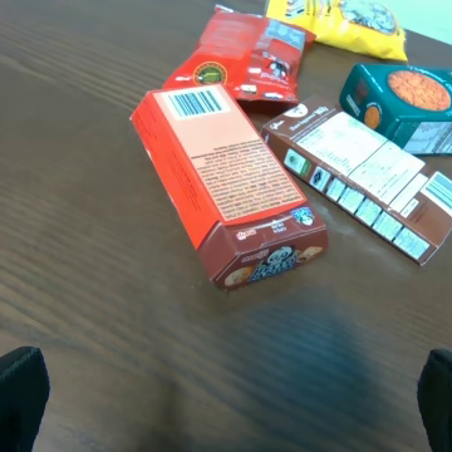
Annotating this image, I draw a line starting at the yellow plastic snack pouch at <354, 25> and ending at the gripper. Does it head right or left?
left
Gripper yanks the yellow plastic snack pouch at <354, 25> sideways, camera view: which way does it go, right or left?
left
